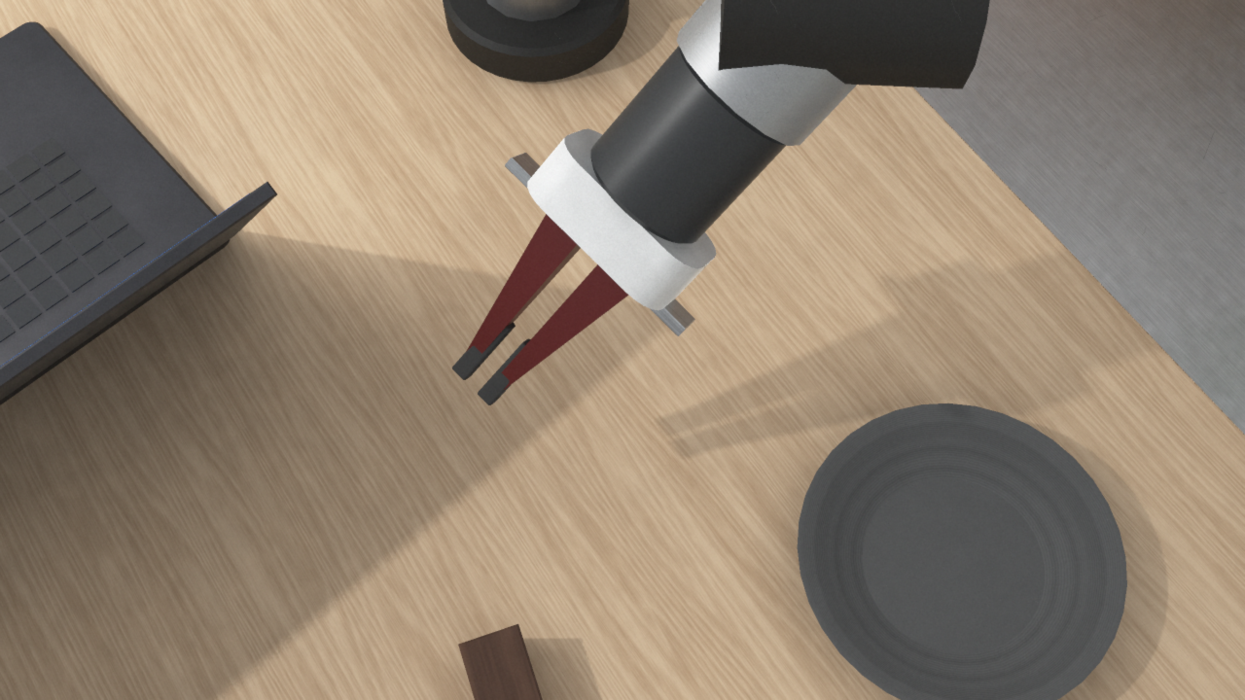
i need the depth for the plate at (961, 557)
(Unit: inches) 29.9 inches
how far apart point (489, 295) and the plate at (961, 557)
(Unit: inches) 13.0 inches
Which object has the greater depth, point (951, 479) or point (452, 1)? point (452, 1)
